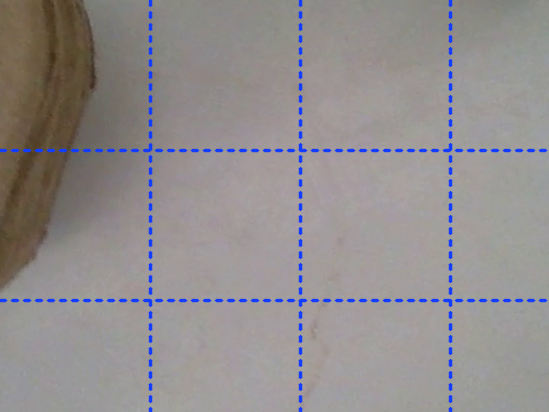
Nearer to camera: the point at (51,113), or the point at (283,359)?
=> The point at (51,113).
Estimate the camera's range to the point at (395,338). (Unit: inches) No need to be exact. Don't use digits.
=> Eight inches.
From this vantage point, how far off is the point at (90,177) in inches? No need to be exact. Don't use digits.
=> Seven inches.
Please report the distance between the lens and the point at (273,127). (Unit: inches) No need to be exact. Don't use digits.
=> Seven inches.
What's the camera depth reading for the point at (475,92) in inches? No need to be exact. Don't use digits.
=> Seven inches.
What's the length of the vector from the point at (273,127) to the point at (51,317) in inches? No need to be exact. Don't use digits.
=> Four inches.
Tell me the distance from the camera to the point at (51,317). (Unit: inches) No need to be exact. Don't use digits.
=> Seven inches.
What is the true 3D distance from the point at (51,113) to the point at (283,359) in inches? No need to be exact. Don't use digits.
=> Five inches.
